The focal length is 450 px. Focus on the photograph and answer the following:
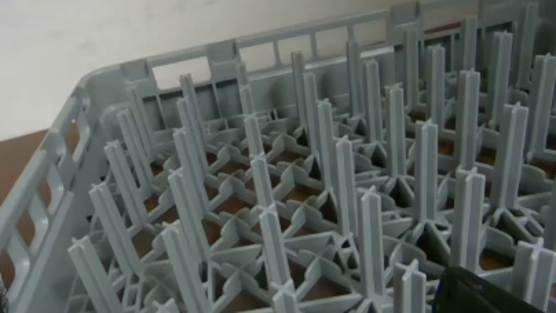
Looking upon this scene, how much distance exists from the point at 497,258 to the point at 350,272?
96mm

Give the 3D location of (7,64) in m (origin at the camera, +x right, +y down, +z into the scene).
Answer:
(-0.358, -0.121, 0.540)

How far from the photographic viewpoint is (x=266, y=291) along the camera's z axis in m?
0.298

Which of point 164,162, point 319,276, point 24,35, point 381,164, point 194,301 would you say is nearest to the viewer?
point 194,301

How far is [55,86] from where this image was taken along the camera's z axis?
0.572 meters

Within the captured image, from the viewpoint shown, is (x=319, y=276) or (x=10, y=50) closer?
(x=319, y=276)

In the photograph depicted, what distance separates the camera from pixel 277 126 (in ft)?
1.555

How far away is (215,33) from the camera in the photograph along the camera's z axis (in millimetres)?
604

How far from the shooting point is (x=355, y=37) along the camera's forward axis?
0.485m

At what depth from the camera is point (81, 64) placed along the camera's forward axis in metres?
0.569

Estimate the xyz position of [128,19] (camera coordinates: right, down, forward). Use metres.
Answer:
(-0.198, -0.181, 0.562)

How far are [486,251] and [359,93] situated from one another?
0.204 meters

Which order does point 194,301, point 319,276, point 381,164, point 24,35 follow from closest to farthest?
point 194,301 < point 319,276 < point 381,164 < point 24,35

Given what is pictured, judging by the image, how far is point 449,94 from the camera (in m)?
0.475

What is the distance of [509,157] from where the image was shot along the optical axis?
1.044 feet

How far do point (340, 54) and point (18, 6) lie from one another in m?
0.403

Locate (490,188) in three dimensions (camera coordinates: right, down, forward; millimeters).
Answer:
(160, 23, 370)

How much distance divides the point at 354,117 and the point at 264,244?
0.796ft

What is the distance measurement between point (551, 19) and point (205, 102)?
0.362 meters

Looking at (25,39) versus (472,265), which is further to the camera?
(25,39)

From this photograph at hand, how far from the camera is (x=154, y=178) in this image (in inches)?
16.60

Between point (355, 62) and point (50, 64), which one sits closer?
point (355, 62)

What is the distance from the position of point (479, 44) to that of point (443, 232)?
25.5 cm
